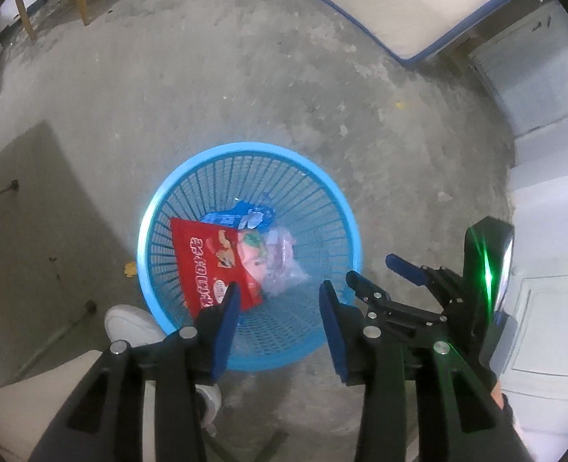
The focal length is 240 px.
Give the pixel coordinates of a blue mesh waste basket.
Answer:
[186,199]

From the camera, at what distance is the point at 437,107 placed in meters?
0.741

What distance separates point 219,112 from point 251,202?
253mm

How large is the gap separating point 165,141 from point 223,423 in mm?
612

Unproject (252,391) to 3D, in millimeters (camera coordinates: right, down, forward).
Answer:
(-65, 332, 415)

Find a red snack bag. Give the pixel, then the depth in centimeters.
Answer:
[206, 265], 28.5 centimeters

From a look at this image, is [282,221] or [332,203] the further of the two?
[282,221]

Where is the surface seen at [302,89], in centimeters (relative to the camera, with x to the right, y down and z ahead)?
(4.8, -36.2, 53.8)

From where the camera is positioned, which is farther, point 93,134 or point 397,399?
point 93,134

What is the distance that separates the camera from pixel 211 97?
0.463m

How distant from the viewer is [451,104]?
79.7 cm

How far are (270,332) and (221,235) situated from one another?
14.9 cm

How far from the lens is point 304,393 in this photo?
448mm

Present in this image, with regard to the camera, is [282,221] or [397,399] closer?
[397,399]

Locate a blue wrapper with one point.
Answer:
(240, 216)

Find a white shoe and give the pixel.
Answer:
(131,326)

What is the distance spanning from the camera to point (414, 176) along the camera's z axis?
0.620 meters

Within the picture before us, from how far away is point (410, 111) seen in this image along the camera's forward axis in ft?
2.189

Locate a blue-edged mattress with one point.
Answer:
(416, 16)

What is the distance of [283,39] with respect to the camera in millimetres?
547

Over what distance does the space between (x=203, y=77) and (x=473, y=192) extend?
102.2 cm

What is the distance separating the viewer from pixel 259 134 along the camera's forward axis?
0.487m
